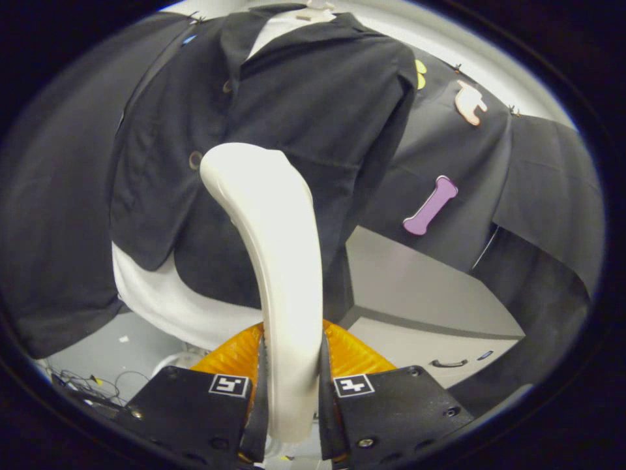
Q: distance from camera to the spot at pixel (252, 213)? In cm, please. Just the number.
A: 10.9
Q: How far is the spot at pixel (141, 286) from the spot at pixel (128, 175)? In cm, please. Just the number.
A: 20.8
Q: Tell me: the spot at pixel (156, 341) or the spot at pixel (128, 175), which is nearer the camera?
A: spot at pixel (128, 175)
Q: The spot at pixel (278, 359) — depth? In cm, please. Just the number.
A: 9.6
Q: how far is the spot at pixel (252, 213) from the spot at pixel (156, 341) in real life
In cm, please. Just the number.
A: 135.8
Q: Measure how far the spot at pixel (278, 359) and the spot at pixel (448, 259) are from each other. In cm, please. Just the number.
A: 94.4
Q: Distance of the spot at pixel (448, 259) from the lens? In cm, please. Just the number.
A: 80.7
